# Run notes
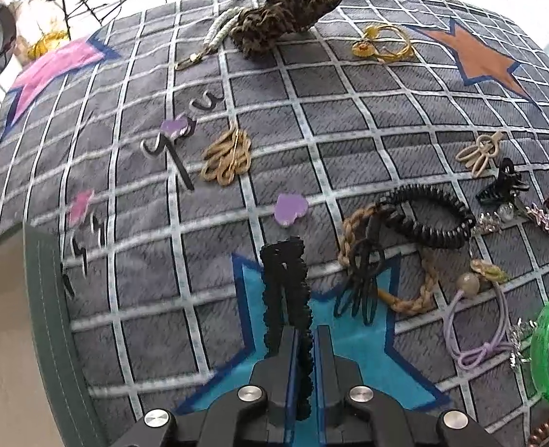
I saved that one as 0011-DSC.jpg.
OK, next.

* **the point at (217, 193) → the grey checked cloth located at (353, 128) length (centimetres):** 9.5
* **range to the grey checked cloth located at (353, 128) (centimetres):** 18.5
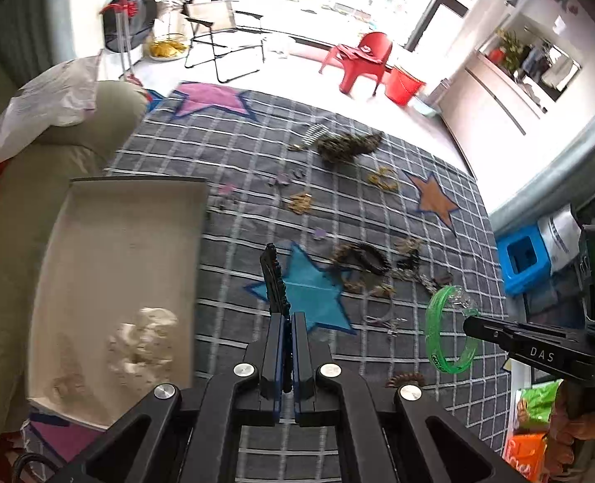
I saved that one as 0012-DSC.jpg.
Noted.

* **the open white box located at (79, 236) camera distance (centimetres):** 23.9
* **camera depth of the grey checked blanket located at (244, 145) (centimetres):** 38.1
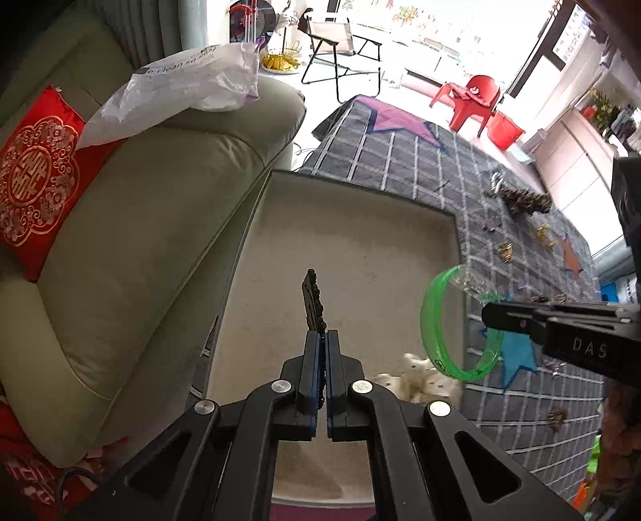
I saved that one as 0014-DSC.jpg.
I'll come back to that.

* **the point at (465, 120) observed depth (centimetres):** 137.3
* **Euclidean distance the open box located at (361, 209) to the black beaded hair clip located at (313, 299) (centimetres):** 14.9
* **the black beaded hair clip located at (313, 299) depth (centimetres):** 14.4
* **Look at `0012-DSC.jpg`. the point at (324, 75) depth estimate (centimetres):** 177.6
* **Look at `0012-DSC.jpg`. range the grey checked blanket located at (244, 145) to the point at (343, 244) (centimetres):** 21.6
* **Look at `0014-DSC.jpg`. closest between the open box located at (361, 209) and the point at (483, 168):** open box located at (361, 209)
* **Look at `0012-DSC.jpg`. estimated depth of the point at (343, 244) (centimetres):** 34.1
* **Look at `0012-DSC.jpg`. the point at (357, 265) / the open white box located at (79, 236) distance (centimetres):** 37.2
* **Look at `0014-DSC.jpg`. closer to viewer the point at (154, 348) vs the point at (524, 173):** point at (154, 348)
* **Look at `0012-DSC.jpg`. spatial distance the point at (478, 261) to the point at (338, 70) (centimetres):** 217.0
